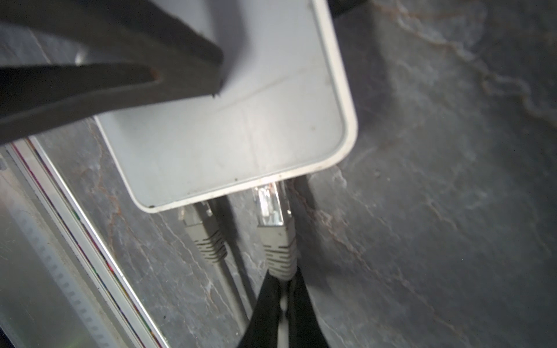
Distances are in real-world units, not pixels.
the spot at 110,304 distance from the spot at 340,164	0.265 m
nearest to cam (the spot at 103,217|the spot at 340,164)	the spot at 340,164
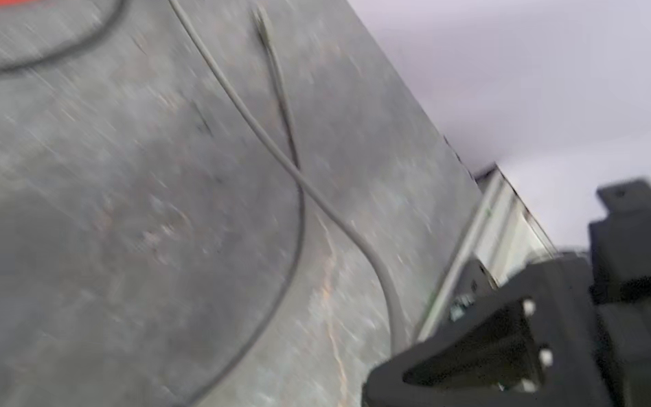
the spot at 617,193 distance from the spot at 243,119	0.289 m
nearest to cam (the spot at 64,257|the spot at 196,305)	the spot at 64,257
